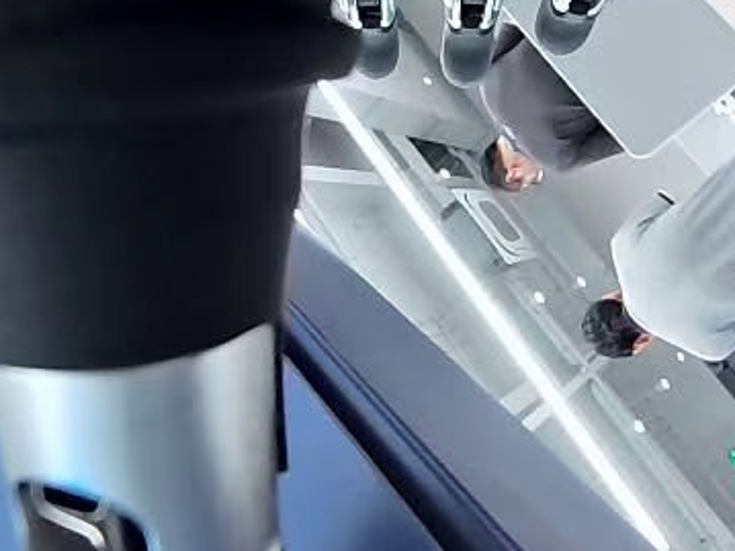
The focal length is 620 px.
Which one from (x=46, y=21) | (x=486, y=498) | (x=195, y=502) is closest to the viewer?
(x=46, y=21)

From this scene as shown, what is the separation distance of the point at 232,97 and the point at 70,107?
0.56 inches

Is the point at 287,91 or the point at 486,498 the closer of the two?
the point at 287,91

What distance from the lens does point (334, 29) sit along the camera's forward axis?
0.06 meters

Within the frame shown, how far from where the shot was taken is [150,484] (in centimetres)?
6.9

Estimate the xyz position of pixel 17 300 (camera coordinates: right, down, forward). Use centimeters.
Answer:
(-3.5, 0.2, 6.1)

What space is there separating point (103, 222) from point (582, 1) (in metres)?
0.12

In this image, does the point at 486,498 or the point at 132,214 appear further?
the point at 486,498

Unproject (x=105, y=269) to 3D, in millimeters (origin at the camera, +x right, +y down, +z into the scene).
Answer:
(-26, -1, 61)

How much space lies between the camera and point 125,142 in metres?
0.06

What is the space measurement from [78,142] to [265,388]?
0.04m

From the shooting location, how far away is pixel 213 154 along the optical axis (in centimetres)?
6.0

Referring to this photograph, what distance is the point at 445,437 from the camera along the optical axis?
13.5 cm

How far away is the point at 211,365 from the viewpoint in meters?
0.07

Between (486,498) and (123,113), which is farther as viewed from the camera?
(486,498)

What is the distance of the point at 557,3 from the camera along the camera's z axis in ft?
0.44

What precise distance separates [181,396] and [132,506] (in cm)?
1.4

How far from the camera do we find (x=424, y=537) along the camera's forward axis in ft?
0.38

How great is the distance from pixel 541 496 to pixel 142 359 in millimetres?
106

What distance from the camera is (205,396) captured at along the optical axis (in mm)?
69

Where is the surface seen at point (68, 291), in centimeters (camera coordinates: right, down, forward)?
(-2.9, 0.2, 6.1)

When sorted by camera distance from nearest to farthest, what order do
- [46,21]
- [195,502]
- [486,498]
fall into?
[46,21] → [195,502] → [486,498]
